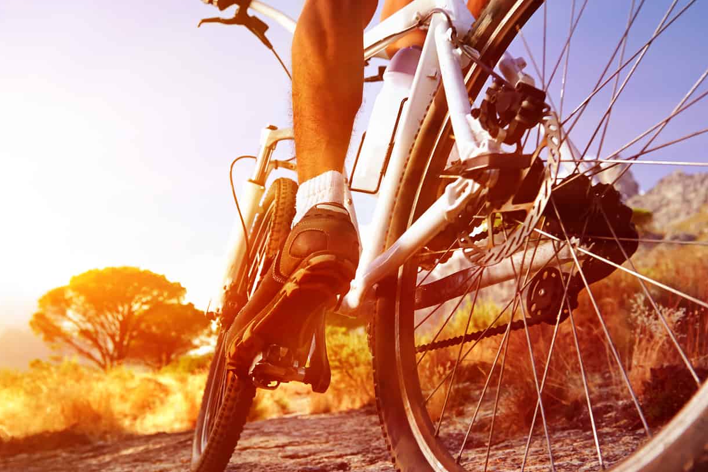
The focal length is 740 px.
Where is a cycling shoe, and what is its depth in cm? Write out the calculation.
Pixel: (297, 288)
Edges: (236, 370), (347, 215)
Size in pixels = sqrt((347 - 236)^2 + (370 - 215)^2) = 191 px
True size: about 23.7 cm
Distance = focal length * true size / size in pixels = 740 * 23.7 / 191 = 91.8 cm
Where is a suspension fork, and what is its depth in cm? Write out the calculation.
Pixel: (250, 203)
Edges: (213, 310), (278, 127)
Size in pixels = sqrt((278 - 213)^2 + (310 - 127)^2) = 194 px
True size: about 37.8 cm
Distance = focal length * true size / size in pixels = 740 * 37.8 / 194 = 144.2 cm
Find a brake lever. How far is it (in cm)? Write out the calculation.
Pixel: (243, 21)
Edges: (204, 17), (265, 29)
Size in pixels = sqrt((265 - 204)^2 + (29 - 17)^2) = 62 px
True size: about 12.1 cm
Distance = focal length * true size / size in pixels = 740 * 12.1 / 62 = 144.4 cm
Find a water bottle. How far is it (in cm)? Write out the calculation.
Pixel: (383, 119)
Edges: (359, 190), (409, 47)
Size in pixels = sqrt((409 - 359)^2 + (190 - 47)^2) = 151 px
True size: about 22.6 cm
Distance = focal length * true size / size in pixels = 740 * 22.6 / 151 = 110.8 cm
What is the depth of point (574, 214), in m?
0.824
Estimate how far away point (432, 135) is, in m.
0.988
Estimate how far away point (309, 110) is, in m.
0.964
